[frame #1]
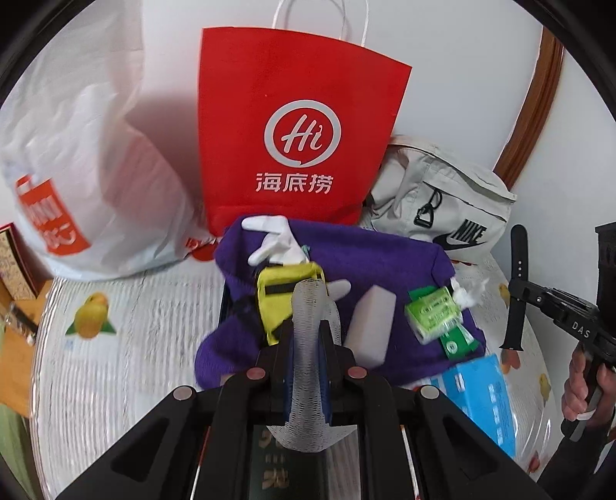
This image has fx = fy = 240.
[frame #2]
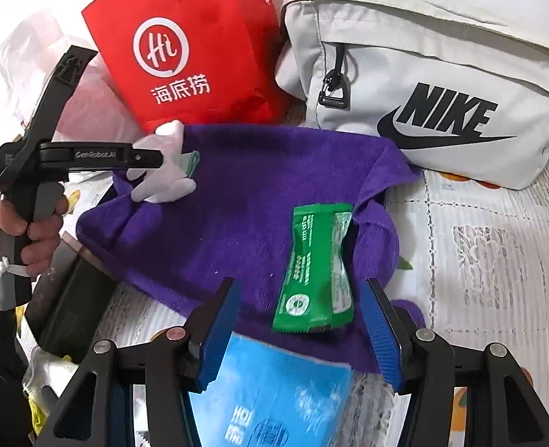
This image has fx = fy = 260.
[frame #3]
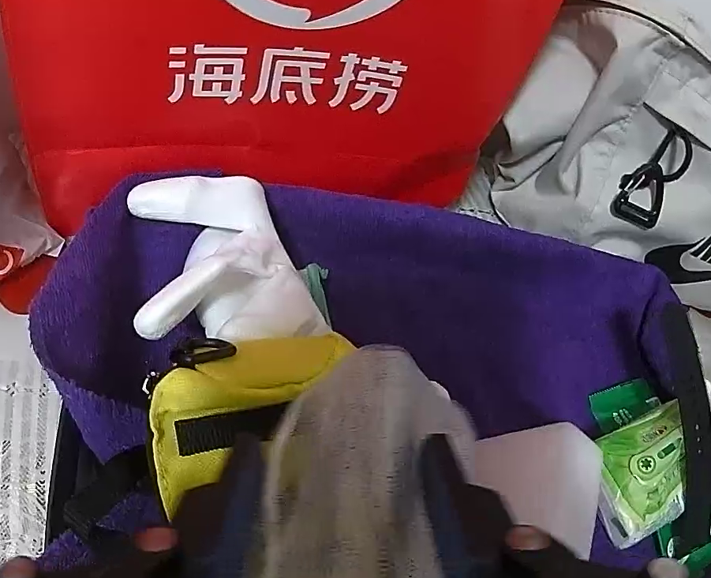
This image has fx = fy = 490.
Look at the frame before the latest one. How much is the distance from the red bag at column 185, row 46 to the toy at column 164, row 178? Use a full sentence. The toy at column 164, row 178 lies at a distance from the red bag at column 185, row 46 of about 15.5 centimeters.
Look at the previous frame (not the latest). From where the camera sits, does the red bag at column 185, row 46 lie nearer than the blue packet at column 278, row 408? No
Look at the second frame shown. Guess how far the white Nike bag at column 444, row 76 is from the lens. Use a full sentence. The white Nike bag at column 444, row 76 sits 16.1 centimeters from the camera.
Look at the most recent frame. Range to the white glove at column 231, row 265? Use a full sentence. The distance from the camera to the white glove at column 231, row 265 is 17.0 centimeters.
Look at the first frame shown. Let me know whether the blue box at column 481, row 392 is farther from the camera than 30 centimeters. No
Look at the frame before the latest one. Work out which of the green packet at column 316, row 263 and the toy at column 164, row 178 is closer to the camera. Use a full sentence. Between the green packet at column 316, row 263 and the toy at column 164, row 178, the one more in the foreground is the green packet.
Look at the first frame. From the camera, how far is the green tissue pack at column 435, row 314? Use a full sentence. Relative to the camera, the green tissue pack at column 435, row 314 sits at a depth of 25.8 centimeters.
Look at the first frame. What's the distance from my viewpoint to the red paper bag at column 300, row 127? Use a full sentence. The red paper bag at column 300, row 127 has a depth from the camera of 22.1 centimeters.
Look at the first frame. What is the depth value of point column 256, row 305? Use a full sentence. The camera is separated from point column 256, row 305 by 22.1 centimeters.
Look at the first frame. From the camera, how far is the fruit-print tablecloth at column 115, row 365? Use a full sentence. The camera is separated from the fruit-print tablecloth at column 115, row 365 by 17.7 centimeters.
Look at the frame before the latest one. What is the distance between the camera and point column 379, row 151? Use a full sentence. Point column 379, row 151 lies at roughly 22.9 centimeters from the camera.
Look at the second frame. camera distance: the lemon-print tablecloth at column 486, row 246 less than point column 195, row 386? No
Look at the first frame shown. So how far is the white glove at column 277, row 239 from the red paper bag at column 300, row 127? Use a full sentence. A string stretched from the white glove at column 277, row 239 to the red paper bag at column 300, row 127 would measure 13.0 centimeters.
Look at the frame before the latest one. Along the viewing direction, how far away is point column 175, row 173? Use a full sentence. From the lens, point column 175, row 173 is about 28.0 centimeters away.
